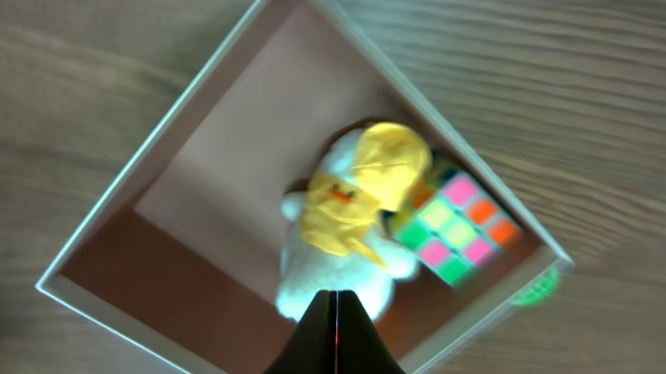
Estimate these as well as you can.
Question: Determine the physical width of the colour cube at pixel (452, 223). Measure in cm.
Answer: 6.3 centimetres.

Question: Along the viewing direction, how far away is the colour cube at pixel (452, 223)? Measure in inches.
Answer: 7.8 inches.

